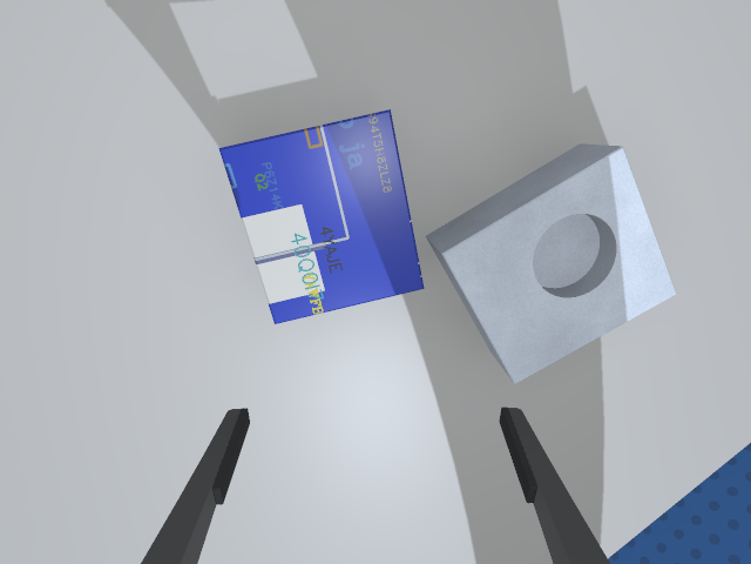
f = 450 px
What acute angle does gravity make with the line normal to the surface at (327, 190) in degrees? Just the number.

0

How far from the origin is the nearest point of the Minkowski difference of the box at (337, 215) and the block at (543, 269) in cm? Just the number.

0.8

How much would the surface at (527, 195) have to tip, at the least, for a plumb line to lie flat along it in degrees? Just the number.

1

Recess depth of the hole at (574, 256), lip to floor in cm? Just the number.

1.1

